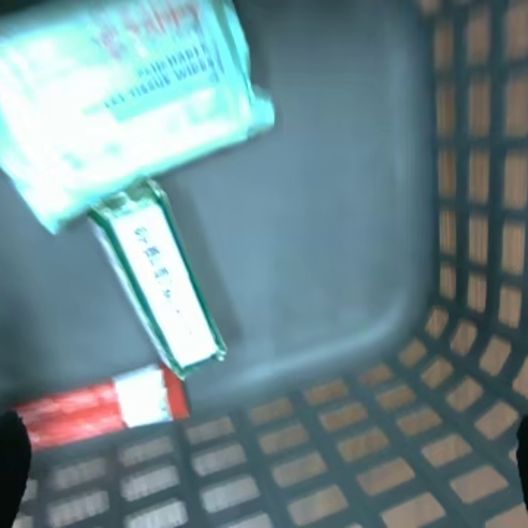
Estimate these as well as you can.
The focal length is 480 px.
Cropping away the half of the image with the red packet near <135, 401>, which half would be kept, right or left?
[A] right
[B] left
A
Would a person facing the camera need to reach to their right to get the teal packet near <135, 228>?
[A] no
[B] yes
B
To centre the teal packet near <135, 228> in the frame, would a right or left pan of the camera help?
[A] left
[B] right
A
